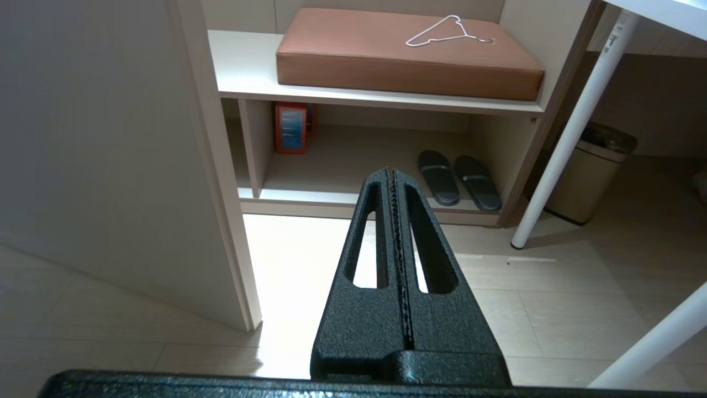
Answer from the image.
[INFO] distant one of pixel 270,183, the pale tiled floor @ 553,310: Pixel 270,183
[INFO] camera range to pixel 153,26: 0.42m
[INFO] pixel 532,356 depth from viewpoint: 0.83m
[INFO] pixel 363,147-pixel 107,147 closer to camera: Pixel 107,147
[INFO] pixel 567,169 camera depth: 1.12m
